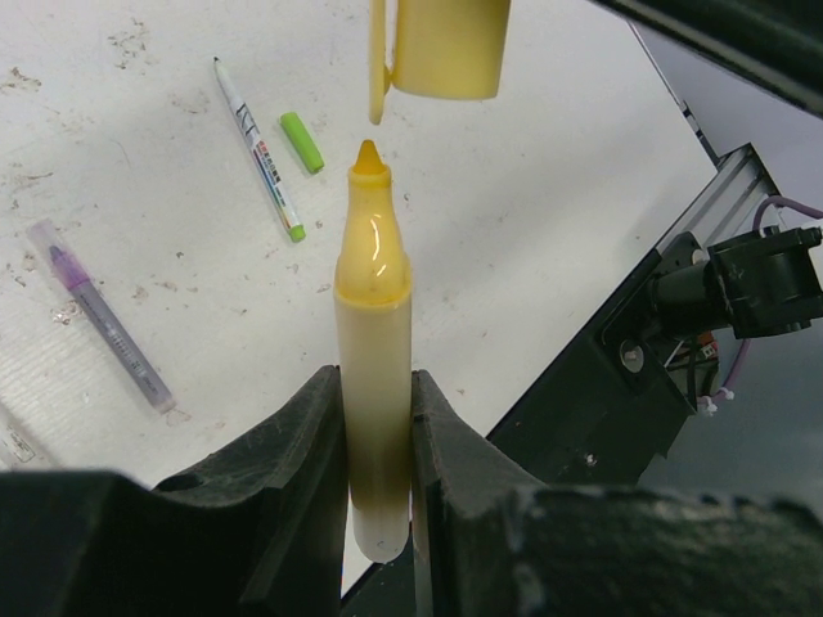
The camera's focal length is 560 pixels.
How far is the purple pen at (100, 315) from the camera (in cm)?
29.5
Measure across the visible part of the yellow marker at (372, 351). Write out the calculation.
Real span ~ 1.3 cm
Edges: (340, 351), (410, 351)
Span in pixels = 410 - 340 = 70 px
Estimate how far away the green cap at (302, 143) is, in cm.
38.2
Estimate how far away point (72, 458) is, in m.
0.28
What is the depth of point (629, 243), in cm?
54.1
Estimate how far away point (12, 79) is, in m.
0.31
